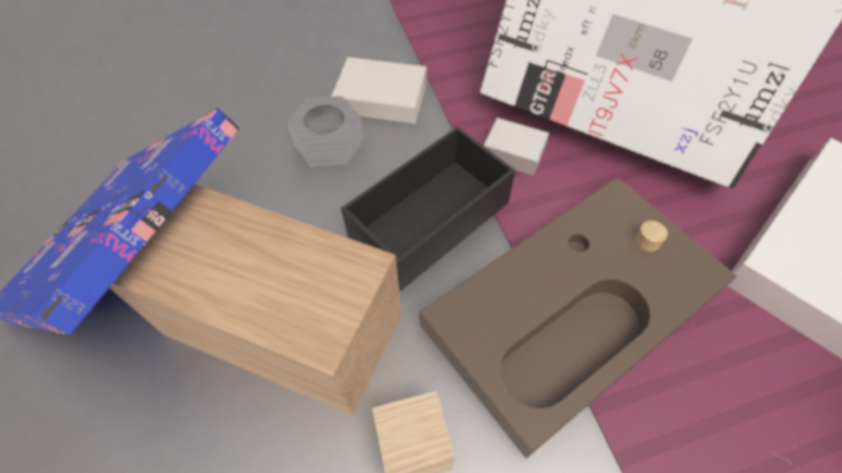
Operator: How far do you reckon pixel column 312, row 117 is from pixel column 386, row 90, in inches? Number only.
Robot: 2
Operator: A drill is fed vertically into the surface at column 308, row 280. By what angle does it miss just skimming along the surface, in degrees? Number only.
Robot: 90
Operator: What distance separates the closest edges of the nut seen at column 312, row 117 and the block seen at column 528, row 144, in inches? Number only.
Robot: 3
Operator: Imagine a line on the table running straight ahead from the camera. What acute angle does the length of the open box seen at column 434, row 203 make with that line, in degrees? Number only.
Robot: 48
